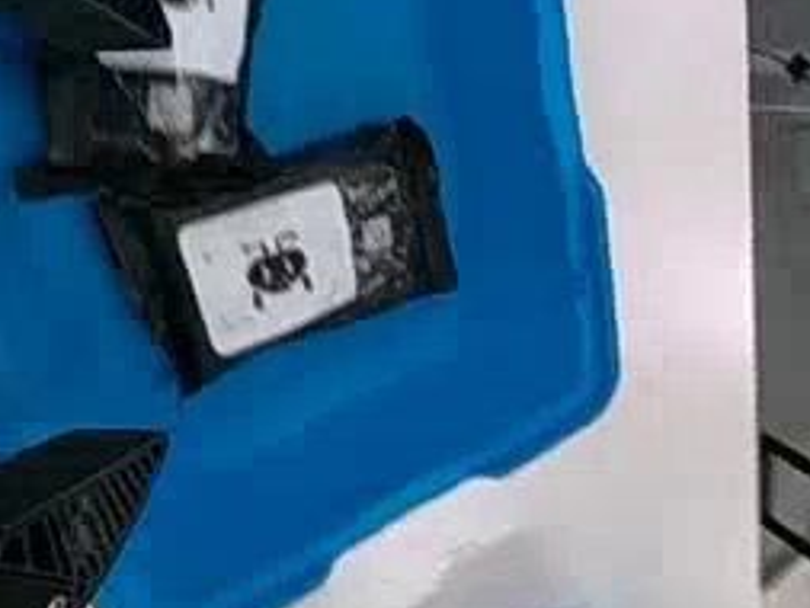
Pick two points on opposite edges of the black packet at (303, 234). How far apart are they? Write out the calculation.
Actual size ≈ 13.4 cm
Endpoints: (136, 297), (436, 185)
Size in the image = √((436 − 136)² + (297 − 185)²) = 320 px
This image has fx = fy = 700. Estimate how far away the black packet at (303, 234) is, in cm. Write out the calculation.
Depth = focal length × actual size ÷ size in the image = 700 × 13.4 ÷ 320 = 29.3 cm
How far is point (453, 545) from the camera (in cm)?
42.2
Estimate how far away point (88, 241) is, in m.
0.266
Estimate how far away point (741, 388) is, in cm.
52.5
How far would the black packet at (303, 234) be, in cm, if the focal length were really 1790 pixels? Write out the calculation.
Depth = focal length × actual size ÷ size in the image = 1790 × 13.4 ÷ 320 = 75.0 cm
